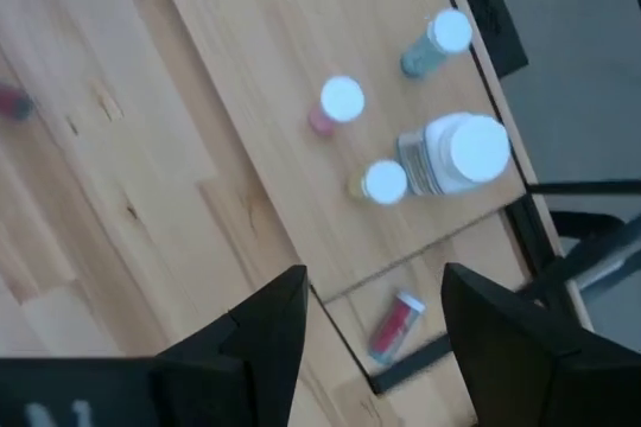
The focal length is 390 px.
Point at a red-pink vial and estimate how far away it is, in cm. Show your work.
Location: (397, 323)
Edges: (381, 319), (406, 335)
Apparent span = √((406 − 381)² + (335 − 319)²) = 30 px
Actual span ≈ 2.6 cm
Depth = focal length × actual span / apparent span = 390 × 2.6 / 30 = 33.8 cm
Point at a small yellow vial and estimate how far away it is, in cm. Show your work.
Location: (384, 184)
Edges: (377, 160), (377, 203)
Apparent span = 203 − 160 = 43 px
Actual span ≈ 2.6 cm
Depth = focal length × actual span / apparent span = 390 × 2.6 / 43 = 23.6 cm
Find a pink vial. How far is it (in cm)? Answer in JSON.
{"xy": [337, 103], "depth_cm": 22.6}
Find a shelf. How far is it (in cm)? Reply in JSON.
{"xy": [262, 154], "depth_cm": 27.8}
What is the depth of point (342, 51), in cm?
28.7
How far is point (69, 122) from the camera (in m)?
0.289
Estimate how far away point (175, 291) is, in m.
0.311
